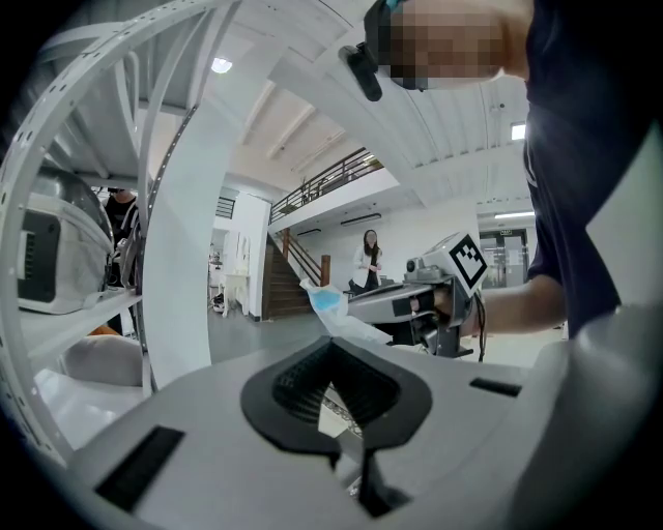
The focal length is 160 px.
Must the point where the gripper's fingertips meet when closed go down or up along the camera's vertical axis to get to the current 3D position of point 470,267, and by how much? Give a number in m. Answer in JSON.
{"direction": "up", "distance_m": 0.048}

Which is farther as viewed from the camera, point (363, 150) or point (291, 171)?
point (291, 171)

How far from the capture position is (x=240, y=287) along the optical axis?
8.979ft

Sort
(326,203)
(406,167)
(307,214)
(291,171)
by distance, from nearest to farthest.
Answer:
1. (406,167)
2. (326,203)
3. (307,214)
4. (291,171)

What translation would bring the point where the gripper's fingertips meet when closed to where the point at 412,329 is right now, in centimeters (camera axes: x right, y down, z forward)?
(10.2, 3.6, 7.2)

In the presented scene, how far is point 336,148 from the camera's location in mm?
4303

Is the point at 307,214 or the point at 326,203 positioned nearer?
the point at 326,203

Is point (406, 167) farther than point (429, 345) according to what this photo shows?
Yes

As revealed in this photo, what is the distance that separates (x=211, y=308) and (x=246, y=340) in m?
1.68

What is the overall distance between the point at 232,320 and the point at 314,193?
3917mm

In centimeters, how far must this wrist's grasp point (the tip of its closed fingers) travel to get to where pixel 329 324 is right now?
5.1

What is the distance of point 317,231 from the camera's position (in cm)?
519.7

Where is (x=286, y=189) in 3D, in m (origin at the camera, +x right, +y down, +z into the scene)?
(-1.767, -2.968, 5.899)

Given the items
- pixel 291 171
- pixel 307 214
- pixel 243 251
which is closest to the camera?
pixel 243 251

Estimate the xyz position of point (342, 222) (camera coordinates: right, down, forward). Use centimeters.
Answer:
(34.2, -111.0, 416.9)

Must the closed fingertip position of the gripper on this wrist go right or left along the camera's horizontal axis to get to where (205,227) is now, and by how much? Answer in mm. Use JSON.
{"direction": "left", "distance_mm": 422}

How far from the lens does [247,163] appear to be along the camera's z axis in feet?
15.74

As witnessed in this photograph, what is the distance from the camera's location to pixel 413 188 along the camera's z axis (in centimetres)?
236.6

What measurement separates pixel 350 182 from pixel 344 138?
7.510 ft

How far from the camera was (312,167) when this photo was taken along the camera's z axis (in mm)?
5052

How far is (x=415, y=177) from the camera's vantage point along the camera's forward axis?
2.21 m

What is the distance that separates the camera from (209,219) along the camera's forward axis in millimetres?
442

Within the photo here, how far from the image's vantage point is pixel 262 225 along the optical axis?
8.202 ft

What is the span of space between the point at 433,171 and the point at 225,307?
4230mm

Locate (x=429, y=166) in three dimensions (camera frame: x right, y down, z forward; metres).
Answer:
(1.555, -1.510, 1.962)

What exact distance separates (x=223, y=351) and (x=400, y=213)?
418.1 centimetres

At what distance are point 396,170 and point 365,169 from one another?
4.771 feet
